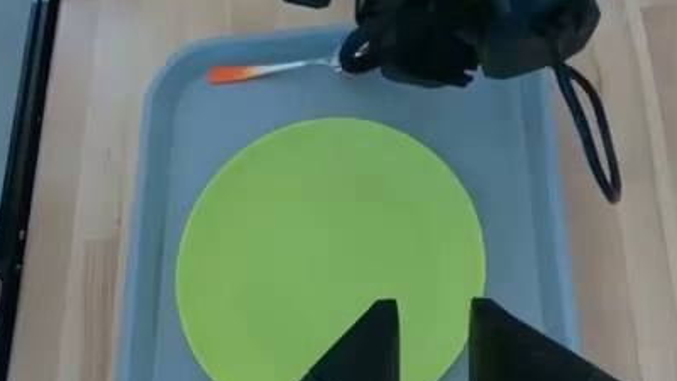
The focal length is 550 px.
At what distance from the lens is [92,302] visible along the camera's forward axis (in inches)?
19.52

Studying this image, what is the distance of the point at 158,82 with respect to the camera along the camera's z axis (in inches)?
20.73

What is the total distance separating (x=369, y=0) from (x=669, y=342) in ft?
1.080

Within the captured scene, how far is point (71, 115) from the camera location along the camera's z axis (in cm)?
56.8

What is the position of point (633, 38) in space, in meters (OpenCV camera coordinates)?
(0.259, -0.133, 0.470)

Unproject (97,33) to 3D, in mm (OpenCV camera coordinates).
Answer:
(-245, -159, 594)

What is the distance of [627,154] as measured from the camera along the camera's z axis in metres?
0.437

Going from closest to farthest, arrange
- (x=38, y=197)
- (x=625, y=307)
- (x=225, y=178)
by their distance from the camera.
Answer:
(x=625, y=307) < (x=225, y=178) < (x=38, y=197)

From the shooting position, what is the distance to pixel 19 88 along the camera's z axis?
58.5cm

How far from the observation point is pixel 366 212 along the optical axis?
45.6 centimetres

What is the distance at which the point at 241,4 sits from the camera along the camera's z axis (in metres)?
0.567

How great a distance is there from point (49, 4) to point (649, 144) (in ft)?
1.990

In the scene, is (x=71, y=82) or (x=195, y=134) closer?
(x=195, y=134)

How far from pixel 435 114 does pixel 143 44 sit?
12.00 inches

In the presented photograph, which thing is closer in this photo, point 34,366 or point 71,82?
point 34,366

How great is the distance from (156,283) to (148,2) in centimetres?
29.5

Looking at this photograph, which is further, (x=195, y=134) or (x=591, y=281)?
(x=195, y=134)

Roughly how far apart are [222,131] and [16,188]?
8.23 inches

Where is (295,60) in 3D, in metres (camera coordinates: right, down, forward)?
(-0.039, -0.120, 0.528)

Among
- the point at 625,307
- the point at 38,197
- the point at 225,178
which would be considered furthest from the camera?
the point at 38,197

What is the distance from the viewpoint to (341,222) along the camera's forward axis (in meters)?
0.458

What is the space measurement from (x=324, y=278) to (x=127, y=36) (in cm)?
33.2

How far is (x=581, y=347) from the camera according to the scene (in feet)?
1.294
